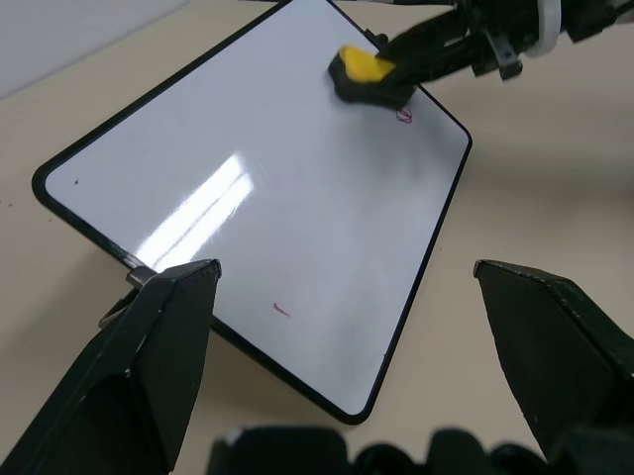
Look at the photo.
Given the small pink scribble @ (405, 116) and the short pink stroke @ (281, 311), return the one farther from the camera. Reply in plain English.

The small pink scribble lies farther out.

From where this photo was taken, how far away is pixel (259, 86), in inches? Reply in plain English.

Roughly 10 inches from the viewpoint.

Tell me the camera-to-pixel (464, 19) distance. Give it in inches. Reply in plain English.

Depth: 10 inches.

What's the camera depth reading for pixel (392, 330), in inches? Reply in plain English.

9 inches or so.

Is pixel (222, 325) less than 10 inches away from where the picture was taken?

yes

